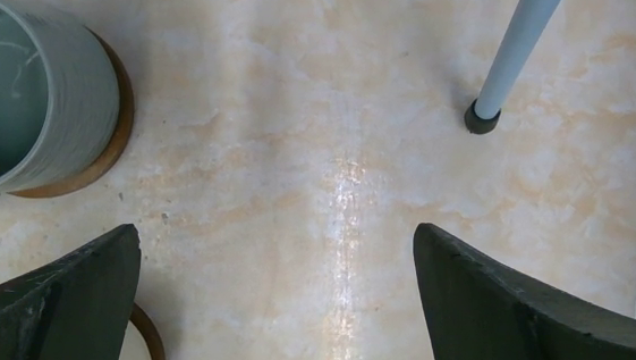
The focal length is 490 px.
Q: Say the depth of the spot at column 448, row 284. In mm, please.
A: 122mm
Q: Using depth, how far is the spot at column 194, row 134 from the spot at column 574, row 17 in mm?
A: 256mm
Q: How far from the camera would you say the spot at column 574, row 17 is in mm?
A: 323mm
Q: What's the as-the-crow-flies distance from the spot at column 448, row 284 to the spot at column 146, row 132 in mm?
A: 228mm
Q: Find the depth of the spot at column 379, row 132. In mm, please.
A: 313mm
